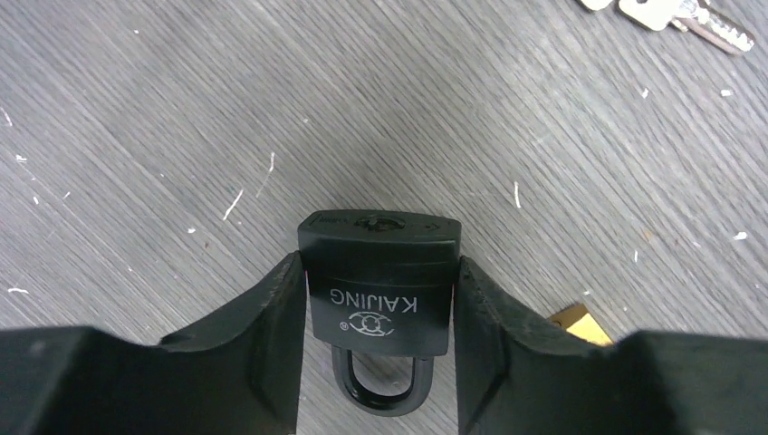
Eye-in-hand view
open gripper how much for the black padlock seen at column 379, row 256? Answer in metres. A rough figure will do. 0.05 m
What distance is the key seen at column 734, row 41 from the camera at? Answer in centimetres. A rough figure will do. 12 cm
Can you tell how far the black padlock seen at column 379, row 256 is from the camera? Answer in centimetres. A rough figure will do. 13 cm
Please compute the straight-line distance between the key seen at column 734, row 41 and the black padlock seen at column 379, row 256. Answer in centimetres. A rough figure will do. 13 cm
